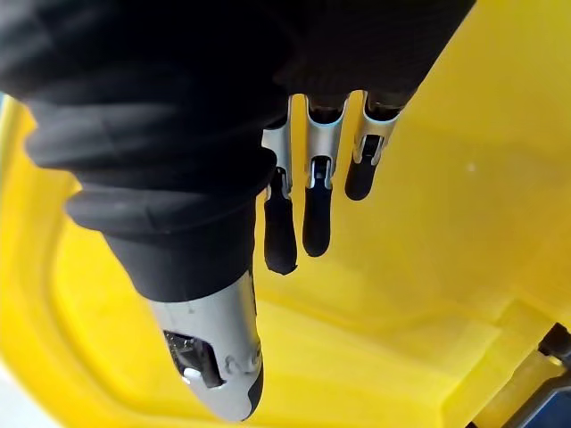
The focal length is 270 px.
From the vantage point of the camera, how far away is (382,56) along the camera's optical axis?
6.5 centimetres

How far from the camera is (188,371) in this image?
0.248 feet

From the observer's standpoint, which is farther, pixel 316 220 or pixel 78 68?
pixel 316 220

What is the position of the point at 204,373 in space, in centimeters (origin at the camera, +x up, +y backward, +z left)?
(-4.2, -7.6, 2.0)

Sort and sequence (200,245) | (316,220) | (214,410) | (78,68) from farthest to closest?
(316,220) → (214,410) → (200,245) → (78,68)

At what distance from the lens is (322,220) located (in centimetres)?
14.7

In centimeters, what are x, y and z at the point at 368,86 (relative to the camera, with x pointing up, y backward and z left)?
(3.9, -7.7, -2.6)

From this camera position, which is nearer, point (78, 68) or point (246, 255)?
point (78, 68)

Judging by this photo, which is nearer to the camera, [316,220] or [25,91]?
[25,91]

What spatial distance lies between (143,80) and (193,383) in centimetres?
7.8

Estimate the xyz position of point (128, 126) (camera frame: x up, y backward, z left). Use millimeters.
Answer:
(16, -46, 26)

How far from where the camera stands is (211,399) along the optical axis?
0.082 m

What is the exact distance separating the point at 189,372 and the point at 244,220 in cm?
4.7

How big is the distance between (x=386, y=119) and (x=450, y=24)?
52 mm

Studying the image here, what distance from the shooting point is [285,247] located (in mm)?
141

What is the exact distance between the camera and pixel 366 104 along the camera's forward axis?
0.113 meters

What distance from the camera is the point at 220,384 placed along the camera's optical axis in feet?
0.258

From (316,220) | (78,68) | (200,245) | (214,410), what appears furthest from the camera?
(316,220)

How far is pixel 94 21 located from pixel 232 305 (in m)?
0.061

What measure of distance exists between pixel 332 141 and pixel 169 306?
9.8cm

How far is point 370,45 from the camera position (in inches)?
2.37

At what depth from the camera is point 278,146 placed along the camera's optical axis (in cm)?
11.4
